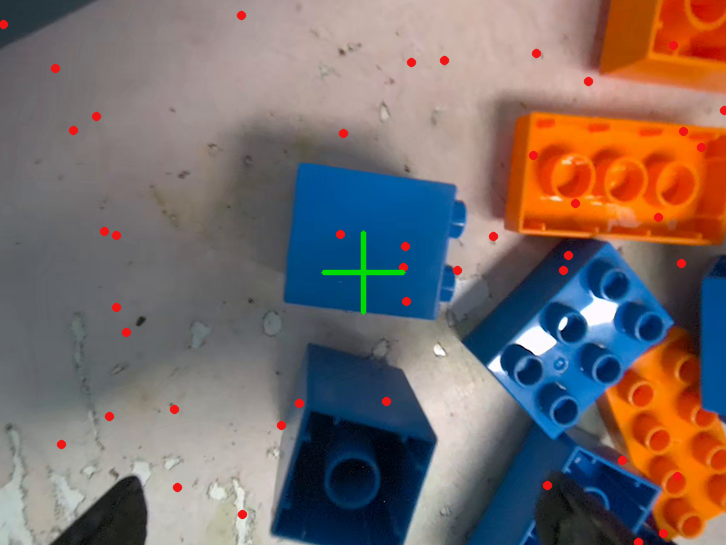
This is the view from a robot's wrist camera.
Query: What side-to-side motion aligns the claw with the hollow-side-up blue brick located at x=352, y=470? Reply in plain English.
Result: About 0.4 cm to the right.
